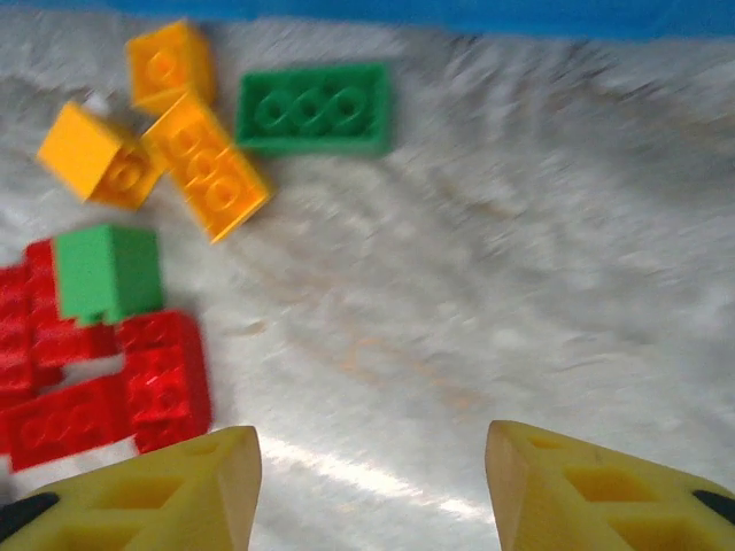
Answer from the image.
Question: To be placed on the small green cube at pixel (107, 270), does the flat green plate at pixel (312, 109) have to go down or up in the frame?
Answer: Down

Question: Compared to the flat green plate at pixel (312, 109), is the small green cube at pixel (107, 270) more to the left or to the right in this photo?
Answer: Left

